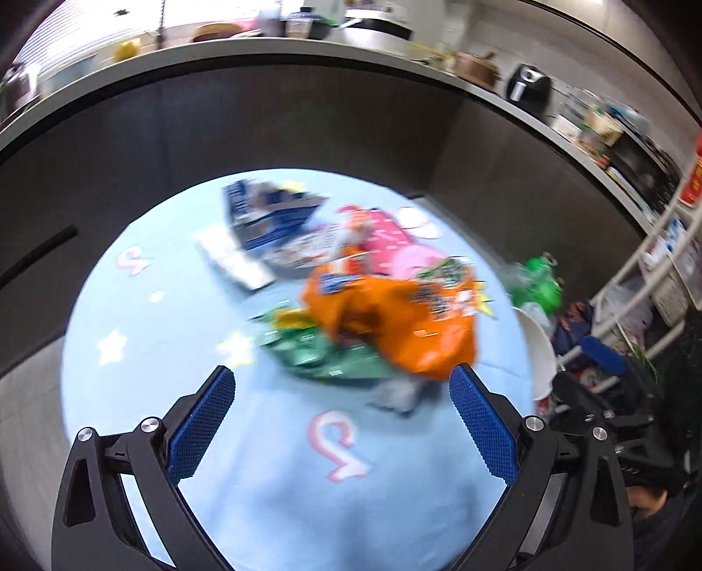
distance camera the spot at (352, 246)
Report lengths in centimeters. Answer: I'd say 29 cm.
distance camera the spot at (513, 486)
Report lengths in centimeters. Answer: I'd say 4 cm.
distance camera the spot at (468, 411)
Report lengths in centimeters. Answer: I'd say 9 cm.
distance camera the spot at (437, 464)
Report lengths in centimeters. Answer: I'd say 19 cm.
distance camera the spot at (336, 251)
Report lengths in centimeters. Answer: I'd say 28 cm.
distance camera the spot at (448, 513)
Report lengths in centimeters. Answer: I'd say 16 cm.
